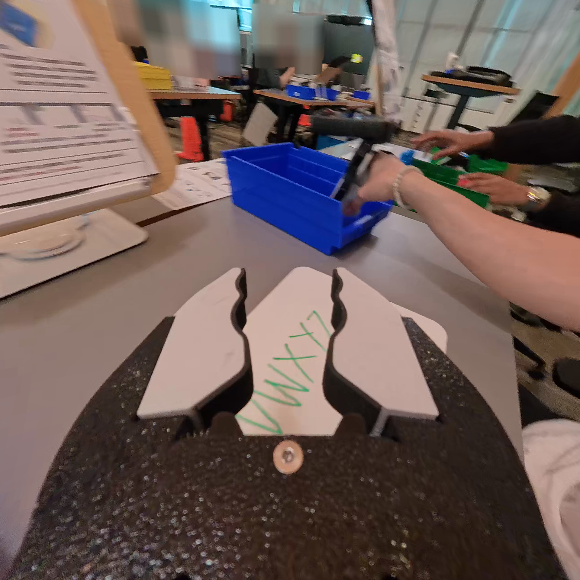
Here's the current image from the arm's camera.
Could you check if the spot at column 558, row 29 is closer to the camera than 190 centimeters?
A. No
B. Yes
A
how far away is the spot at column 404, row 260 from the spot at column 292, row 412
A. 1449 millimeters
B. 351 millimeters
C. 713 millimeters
B
